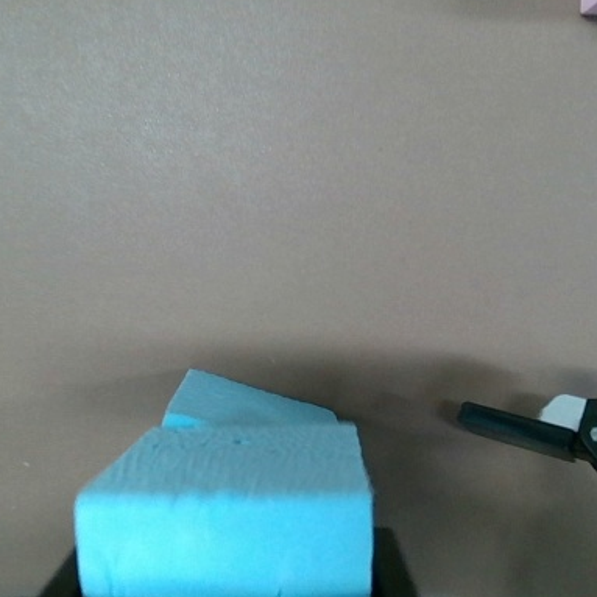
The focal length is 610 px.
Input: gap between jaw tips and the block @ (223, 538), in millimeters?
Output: Estimated at 51 millimeters.
